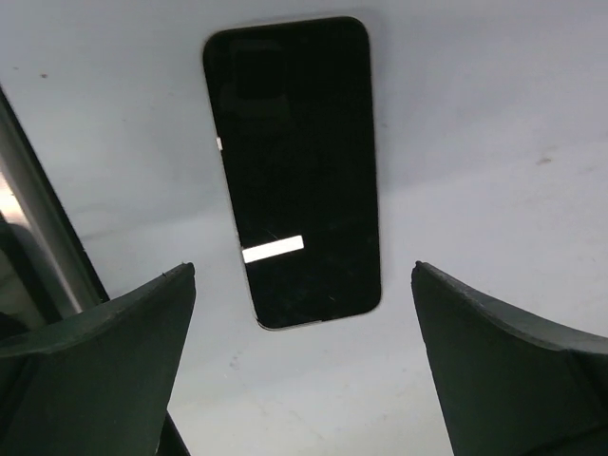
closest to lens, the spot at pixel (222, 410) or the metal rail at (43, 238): the metal rail at (43, 238)
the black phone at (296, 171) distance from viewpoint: 17.3 cm
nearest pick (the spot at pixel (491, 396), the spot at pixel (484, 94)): the spot at pixel (491, 396)
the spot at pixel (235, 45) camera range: 15.3 cm
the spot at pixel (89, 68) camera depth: 14.9 cm
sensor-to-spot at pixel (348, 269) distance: 19.4 cm
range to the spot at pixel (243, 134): 16.5 cm
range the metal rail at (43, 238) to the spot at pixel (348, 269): 14.5 cm
